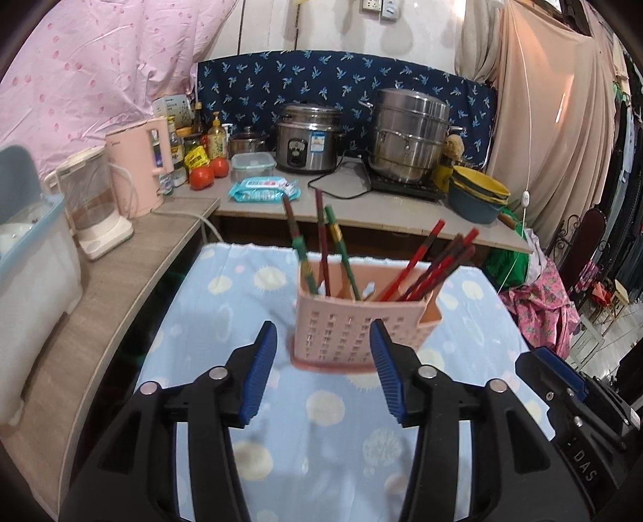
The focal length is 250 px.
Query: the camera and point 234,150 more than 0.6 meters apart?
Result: yes
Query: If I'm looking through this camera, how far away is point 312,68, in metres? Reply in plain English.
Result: About 0.832 meters from the camera.
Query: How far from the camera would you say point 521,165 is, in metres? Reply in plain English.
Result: Close to 0.836 meters.
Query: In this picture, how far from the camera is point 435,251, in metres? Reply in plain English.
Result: Depth: 0.833 meters.
